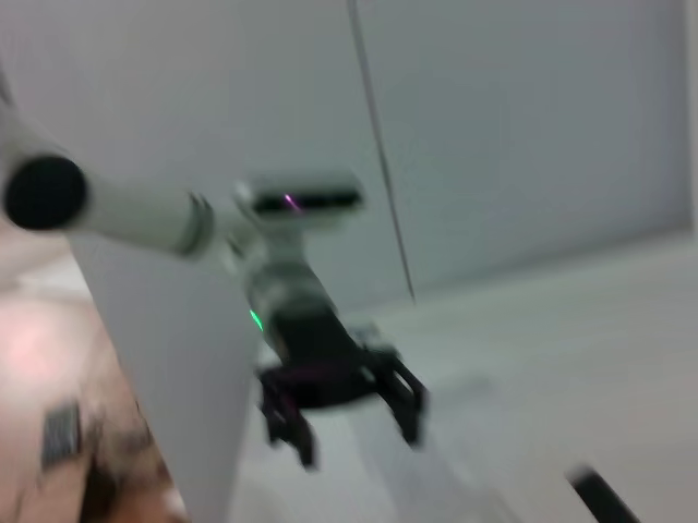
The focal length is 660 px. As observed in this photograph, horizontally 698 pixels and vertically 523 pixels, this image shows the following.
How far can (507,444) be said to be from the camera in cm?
55.9

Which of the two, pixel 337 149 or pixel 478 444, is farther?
pixel 337 149

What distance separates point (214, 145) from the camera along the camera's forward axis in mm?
741

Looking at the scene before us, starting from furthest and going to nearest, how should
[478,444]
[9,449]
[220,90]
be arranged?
[9,449] → [220,90] → [478,444]

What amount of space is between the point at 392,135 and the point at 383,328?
22.7 cm

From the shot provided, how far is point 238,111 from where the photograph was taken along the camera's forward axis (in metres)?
0.729

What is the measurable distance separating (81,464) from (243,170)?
4.091 ft

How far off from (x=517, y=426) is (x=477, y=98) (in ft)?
1.213

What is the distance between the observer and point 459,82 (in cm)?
73.8

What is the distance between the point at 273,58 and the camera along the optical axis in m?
0.711

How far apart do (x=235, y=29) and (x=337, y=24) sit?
0.353 ft

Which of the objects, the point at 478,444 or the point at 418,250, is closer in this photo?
the point at 478,444

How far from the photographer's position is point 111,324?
31.61 inches

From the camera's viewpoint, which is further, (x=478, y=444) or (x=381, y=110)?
(x=381, y=110)

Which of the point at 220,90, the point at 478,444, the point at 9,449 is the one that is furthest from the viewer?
the point at 9,449

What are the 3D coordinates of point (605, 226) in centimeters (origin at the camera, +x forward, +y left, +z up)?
(83.2, -31.2, 4.6)

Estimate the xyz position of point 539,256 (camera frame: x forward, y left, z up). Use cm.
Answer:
(84.0, -23.2, 0.8)

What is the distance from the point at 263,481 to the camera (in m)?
0.591

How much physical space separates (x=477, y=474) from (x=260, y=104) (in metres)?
0.445

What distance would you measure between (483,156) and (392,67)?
151 millimetres

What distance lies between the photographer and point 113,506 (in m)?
1.532

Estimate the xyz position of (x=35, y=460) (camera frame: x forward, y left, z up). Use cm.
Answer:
(173.2, 83.3, -51.3)

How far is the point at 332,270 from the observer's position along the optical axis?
32.35 inches
